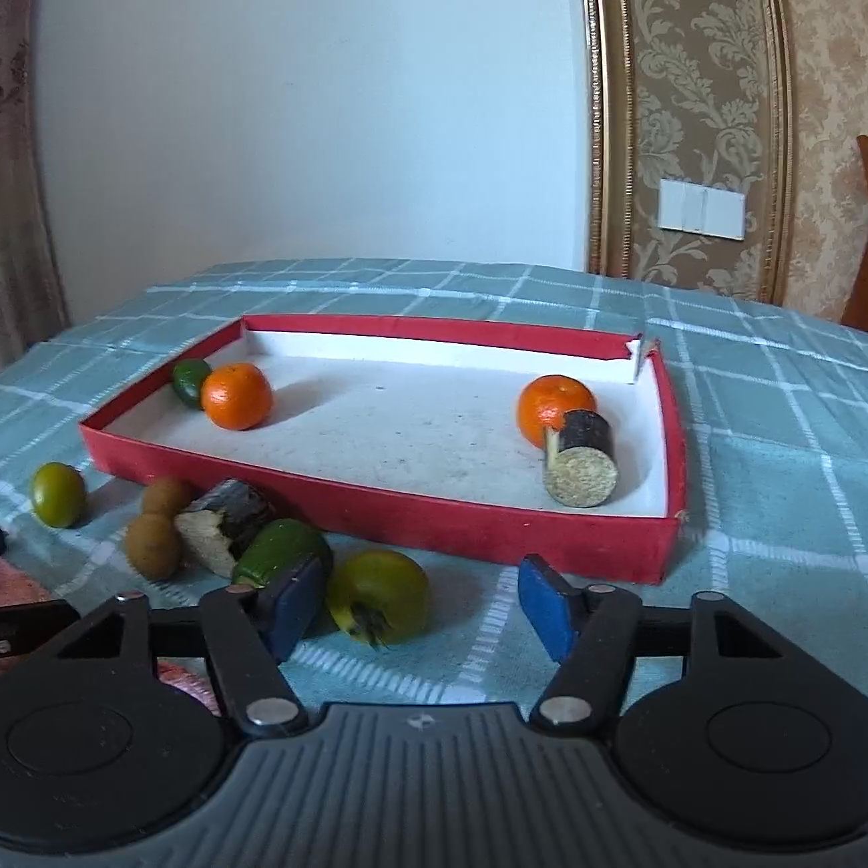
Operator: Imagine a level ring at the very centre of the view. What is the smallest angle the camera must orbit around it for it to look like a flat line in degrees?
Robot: 32°
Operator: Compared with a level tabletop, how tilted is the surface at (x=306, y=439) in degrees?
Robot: 1°
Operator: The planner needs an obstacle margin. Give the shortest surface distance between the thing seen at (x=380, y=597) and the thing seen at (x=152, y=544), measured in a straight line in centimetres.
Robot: 7.5 cm
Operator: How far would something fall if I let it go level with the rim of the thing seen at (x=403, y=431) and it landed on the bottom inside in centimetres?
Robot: 3.2 cm
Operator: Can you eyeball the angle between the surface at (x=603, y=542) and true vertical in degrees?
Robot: 4°
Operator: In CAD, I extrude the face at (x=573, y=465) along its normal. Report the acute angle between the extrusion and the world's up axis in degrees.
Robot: 85°
